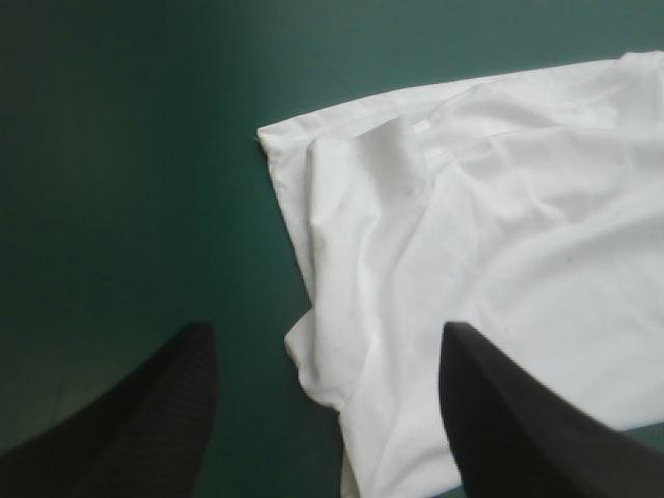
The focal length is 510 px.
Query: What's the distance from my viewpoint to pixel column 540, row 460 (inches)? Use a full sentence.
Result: Along the camera's viewing axis, pixel column 540, row 460 is 3 inches out.
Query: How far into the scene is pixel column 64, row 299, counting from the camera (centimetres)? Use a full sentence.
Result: Pixel column 64, row 299 sits 38 centimetres from the camera.
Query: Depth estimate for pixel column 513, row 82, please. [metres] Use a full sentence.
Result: Pixel column 513, row 82 sits 0.44 metres from the camera.
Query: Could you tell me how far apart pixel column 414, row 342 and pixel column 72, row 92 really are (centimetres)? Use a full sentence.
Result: The distance from pixel column 414, row 342 to pixel column 72, row 92 is 34 centimetres.
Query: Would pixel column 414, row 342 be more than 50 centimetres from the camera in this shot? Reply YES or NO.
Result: NO
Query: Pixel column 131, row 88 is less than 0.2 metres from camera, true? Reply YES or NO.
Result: NO
